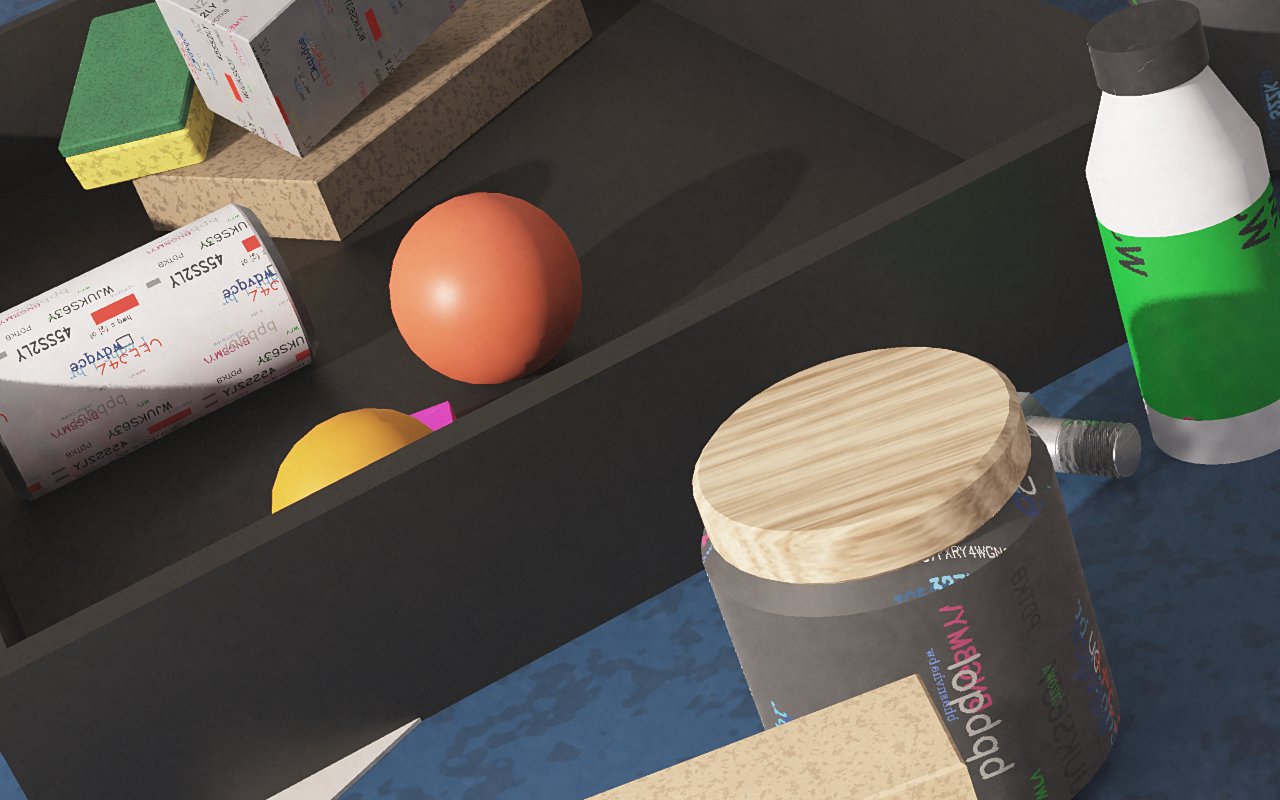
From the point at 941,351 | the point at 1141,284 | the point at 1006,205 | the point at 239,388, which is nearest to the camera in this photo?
the point at 941,351

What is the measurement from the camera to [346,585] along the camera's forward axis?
68.4 cm

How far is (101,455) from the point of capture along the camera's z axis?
0.889 m

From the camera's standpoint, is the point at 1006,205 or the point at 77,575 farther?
the point at 77,575

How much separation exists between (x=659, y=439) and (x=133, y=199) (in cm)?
50.5

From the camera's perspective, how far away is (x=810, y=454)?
0.573 metres

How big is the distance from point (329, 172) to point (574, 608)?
0.350 metres

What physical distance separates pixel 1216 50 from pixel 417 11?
1.252ft

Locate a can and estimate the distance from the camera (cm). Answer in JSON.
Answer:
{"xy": [145, 348], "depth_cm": 87.6}

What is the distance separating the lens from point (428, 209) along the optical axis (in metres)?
1.019

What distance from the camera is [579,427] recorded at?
696 millimetres

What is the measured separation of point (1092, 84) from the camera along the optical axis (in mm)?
780

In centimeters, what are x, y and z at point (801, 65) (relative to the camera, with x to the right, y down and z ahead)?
(6.6, -13.7, 100.8)

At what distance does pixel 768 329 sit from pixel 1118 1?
34.5cm

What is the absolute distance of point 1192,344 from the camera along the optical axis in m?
0.673

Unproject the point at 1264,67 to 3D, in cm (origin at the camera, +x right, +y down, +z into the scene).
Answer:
(20.2, -10.8, 79.6)

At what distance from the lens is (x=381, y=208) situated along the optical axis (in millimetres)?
1035

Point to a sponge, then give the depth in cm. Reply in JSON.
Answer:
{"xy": [133, 103], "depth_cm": 106.5}

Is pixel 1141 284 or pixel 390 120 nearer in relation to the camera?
pixel 1141 284
